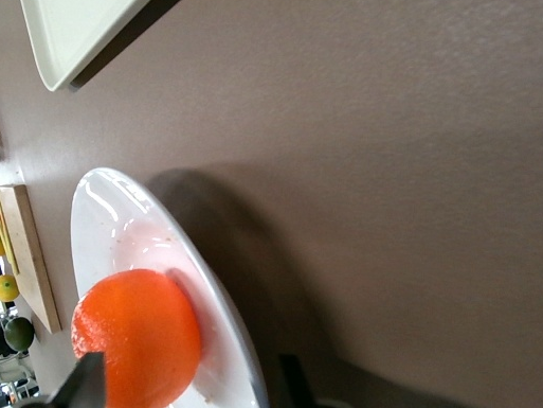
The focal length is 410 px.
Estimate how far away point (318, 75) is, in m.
0.12
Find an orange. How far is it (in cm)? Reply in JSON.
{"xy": [136, 317], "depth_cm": 19.5}
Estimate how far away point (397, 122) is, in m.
0.10
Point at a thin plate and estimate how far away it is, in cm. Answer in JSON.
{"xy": [76, 9], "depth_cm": 26.4}
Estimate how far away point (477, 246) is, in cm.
9.6
